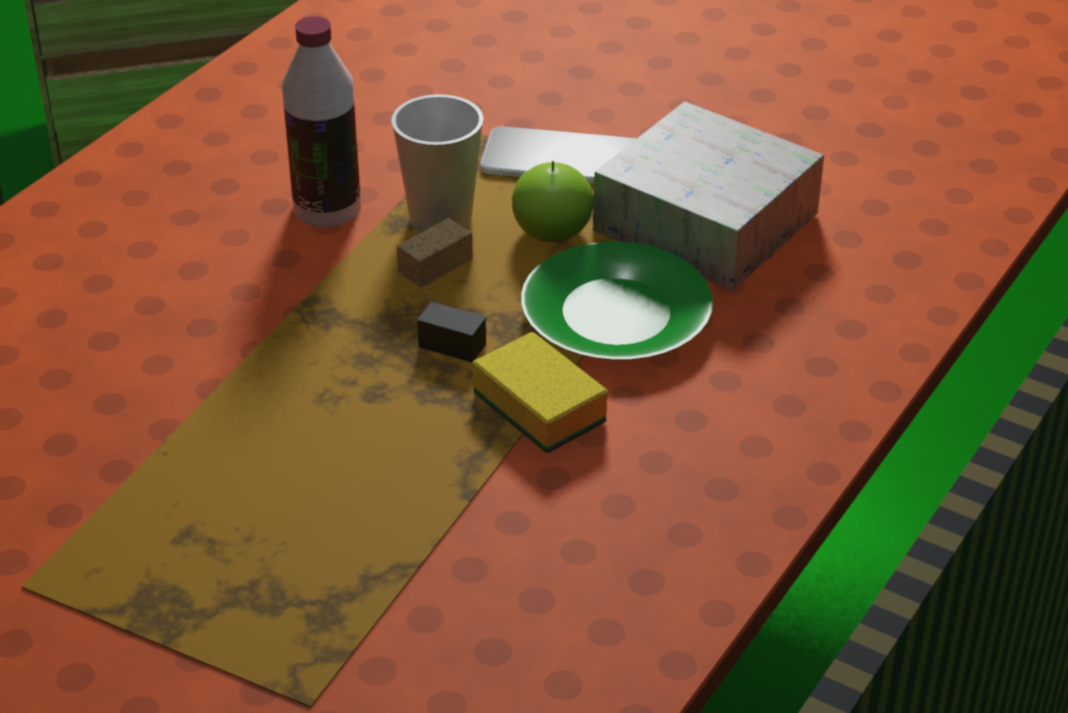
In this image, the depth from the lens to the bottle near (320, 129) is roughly 1.70 m.
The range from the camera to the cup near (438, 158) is 1.69 m.
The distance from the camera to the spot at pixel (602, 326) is 1.65 m.
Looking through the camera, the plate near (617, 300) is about 1.68 m away.
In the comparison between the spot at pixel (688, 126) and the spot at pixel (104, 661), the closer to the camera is the spot at pixel (104, 661).
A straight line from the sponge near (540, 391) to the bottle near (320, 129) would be 0.33 m long.
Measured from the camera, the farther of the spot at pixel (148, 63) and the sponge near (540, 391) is the spot at pixel (148, 63).
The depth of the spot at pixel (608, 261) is 1.71 m.
